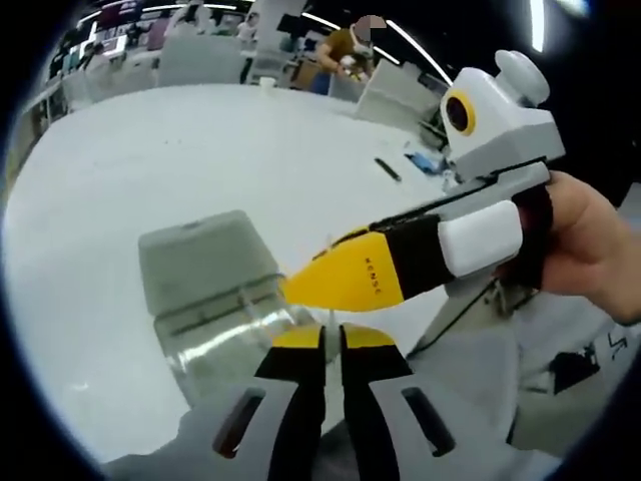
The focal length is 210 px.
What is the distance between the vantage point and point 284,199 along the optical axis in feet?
1.288

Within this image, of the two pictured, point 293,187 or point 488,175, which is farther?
point 293,187

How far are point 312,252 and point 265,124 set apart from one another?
1.512ft

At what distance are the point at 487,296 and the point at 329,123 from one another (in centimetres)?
256.0

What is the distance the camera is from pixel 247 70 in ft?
6.287

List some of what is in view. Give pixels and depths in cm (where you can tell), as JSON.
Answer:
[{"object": "white table", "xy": [130, 170]}, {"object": "clear guide fixture", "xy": [226, 325]}, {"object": "person", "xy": [346, 49]}, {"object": "dark pen", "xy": [388, 169], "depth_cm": 67.4}]

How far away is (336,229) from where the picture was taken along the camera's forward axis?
15.55 inches

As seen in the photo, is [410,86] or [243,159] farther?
[410,86]

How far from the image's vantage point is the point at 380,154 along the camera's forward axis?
76.7 centimetres

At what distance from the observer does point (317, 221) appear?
39.0 cm

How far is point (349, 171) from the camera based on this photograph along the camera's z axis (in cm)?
56.3

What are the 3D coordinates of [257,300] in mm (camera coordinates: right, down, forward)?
(-91, 85, 251)

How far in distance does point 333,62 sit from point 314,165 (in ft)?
3.759

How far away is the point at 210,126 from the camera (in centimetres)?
46.2

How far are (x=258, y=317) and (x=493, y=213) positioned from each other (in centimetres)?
25.7

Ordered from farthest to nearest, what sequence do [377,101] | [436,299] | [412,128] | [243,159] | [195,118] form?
[412,128], [377,101], [195,118], [243,159], [436,299]

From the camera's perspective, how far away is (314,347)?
0.085m

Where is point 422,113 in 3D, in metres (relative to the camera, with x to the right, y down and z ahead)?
(0.704, -0.909, 1.333)
